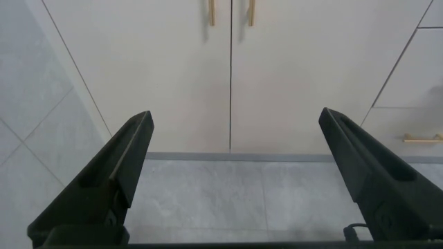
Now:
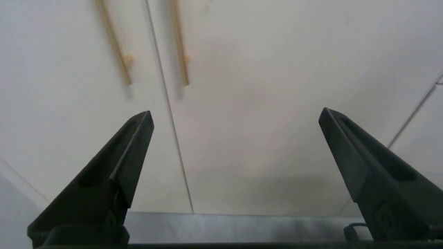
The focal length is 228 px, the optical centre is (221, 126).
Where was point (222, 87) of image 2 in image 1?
[272, 28]
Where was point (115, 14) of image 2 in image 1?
out of view
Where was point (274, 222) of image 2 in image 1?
[292, 165]
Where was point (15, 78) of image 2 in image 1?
[135, 22]
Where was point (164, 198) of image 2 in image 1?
[210, 134]
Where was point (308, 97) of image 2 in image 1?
[328, 36]
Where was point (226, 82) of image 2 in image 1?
[275, 24]
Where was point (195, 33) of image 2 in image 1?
out of view
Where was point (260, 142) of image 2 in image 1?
[292, 75]
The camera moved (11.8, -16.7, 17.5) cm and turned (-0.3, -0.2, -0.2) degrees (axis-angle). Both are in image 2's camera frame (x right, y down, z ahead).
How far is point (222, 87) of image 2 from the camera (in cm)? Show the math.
In image 1: (272, 28)
Lens distortion: small
Without the rotation = (272, 28) rotated by (0.3, 0.2, 0.2) degrees = (273, 27)
Disparity in y = 27 - 87 = -60 px
Pixels from centre = 27 - 126 = -99 px
Depth = (focal length · move down - pixels from centre · move ahead) / disparity = (228 · (-16.7) - (-99) · 17.5) / (-60) = (-3807.6 - (-1732.5)) / (-60) = -2075.1 / (-60) = 34.6 cm
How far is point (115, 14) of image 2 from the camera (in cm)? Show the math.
In image 1: out of view, so can't triangulate
Depth ≈ 27.1 cm
